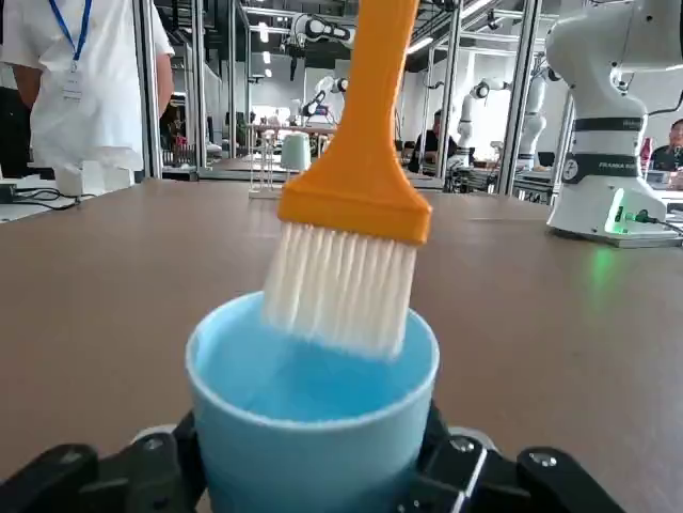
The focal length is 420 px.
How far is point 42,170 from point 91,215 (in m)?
0.63

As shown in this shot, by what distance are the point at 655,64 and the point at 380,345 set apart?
783 millimetres

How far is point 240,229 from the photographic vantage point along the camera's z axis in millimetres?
663

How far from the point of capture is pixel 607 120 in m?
0.70

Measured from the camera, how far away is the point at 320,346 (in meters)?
0.15

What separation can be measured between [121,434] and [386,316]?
161mm

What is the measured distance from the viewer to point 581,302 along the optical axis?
1.361 ft

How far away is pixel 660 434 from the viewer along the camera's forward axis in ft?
0.72

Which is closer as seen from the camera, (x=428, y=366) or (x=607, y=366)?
(x=428, y=366)

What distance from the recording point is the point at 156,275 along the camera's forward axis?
0.42 metres

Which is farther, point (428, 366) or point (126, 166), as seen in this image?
point (126, 166)

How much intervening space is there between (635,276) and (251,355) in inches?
21.70

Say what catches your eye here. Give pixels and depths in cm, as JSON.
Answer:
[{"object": "brush", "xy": [358, 182], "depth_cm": 10.7}, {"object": "blue cup", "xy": [310, 449], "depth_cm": 8.8}]

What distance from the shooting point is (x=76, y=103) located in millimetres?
1120

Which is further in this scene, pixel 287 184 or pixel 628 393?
pixel 628 393

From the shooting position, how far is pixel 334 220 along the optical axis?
0.11m

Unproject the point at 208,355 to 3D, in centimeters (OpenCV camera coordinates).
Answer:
(-4.0, 2.8, 12.4)

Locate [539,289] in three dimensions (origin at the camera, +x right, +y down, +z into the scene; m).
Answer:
(0.214, 0.029, 0.450)
